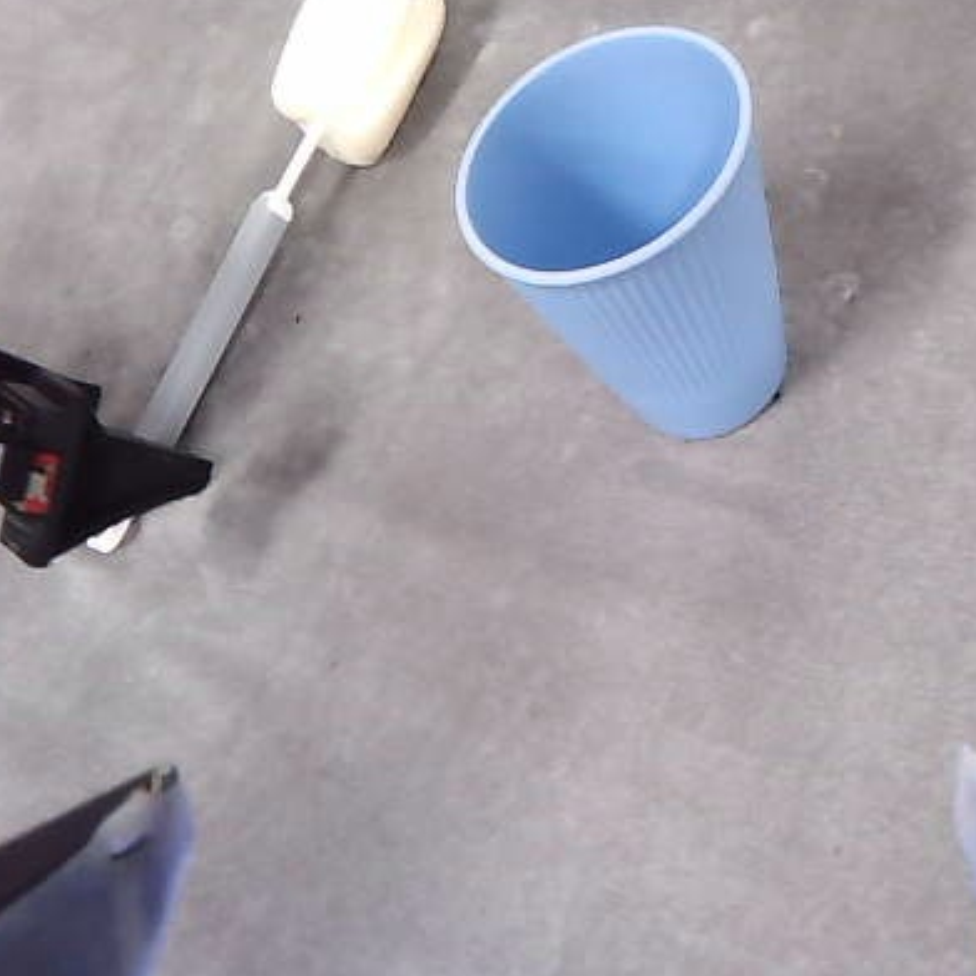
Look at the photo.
length estimate for the cup:
0.11 m
depth reading for the cup:
0.36 m
the brush @ (230, 297) / the cup @ (628, 222) distance:
0.20 m
the cup aperture needed:
0.08 m
